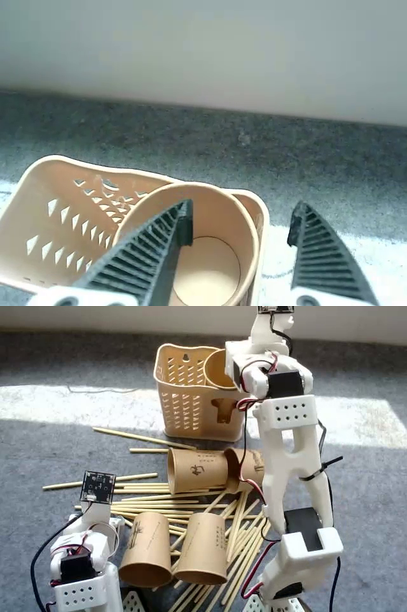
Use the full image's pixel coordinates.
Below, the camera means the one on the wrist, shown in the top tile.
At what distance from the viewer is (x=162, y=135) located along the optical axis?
38.1cm

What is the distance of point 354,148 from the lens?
1.158 ft

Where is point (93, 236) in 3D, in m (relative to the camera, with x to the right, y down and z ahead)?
(-0.103, 0.073, 0.253)

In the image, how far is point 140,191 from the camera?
19.3 cm

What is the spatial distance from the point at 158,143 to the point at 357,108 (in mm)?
254

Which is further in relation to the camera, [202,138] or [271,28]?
[202,138]

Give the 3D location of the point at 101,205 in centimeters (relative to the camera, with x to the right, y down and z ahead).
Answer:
(-9.1, 4.4, 23.8)

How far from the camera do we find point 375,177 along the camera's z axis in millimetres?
331

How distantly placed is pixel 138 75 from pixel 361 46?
0.847ft

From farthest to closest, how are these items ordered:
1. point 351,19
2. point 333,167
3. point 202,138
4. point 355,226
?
point 202,138 > point 333,167 > point 355,226 > point 351,19

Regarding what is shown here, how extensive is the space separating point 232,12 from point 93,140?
0.24 metres

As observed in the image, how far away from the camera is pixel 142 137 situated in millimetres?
382

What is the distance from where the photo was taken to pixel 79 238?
0.763 feet

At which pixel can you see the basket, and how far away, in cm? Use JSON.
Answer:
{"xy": [58, 223], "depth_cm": 20.5}

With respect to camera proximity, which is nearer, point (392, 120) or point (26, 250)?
point (26, 250)

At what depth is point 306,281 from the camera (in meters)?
0.08

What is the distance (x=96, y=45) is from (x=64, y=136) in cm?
13.2

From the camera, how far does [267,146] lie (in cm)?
36.3
